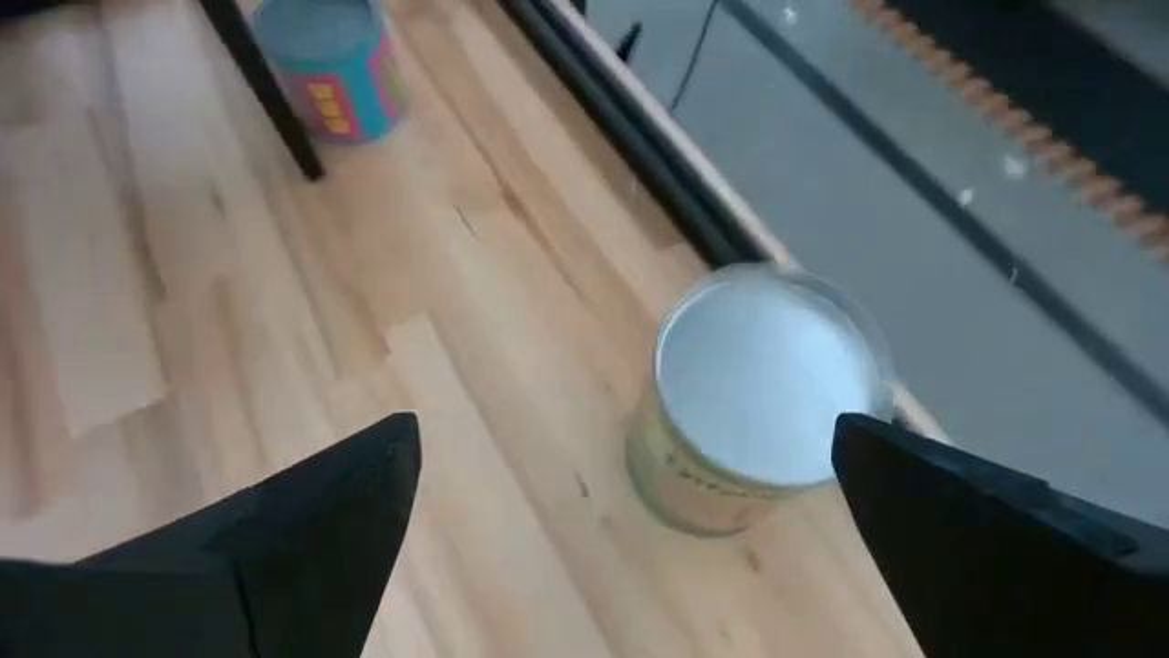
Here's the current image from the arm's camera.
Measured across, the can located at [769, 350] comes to 0.06 m.
